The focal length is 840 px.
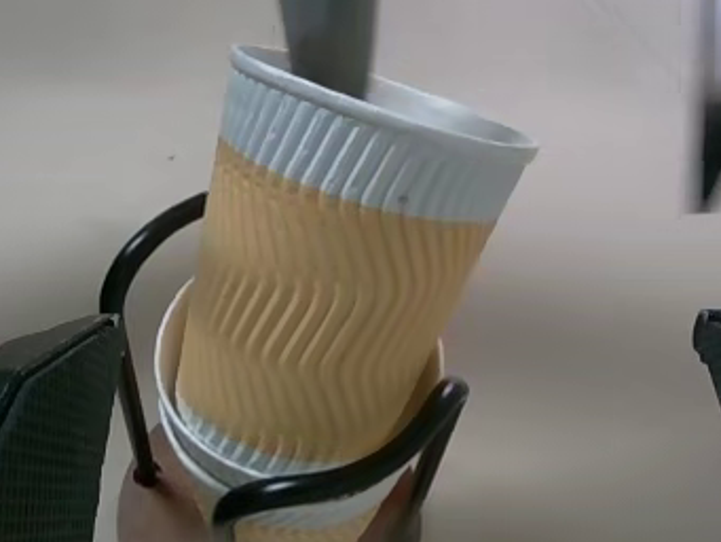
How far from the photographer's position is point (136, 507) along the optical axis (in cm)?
28.4

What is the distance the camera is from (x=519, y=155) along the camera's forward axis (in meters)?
0.17

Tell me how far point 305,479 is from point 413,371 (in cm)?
3.4

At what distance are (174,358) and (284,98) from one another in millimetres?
88

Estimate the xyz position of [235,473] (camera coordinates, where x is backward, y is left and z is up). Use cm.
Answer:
(-20.0, 3.0, -4.8)

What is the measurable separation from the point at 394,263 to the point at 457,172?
0.90 inches

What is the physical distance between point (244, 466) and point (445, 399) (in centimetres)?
5.0

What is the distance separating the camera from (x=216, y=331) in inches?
7.46

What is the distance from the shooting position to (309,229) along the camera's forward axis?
0.17 meters

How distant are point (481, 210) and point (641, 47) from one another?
335 millimetres

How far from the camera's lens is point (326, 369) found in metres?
0.18

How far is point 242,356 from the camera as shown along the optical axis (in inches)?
7.37

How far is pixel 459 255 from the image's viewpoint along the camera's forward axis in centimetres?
18.0

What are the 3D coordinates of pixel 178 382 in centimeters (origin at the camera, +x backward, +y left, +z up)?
(-21.1, 4.6, -2.8)

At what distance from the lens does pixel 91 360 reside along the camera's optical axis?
9.2 centimetres

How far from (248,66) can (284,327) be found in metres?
0.06

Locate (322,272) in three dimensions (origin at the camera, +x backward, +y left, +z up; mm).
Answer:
(-173, 8, 0)

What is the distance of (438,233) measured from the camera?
0.563 ft
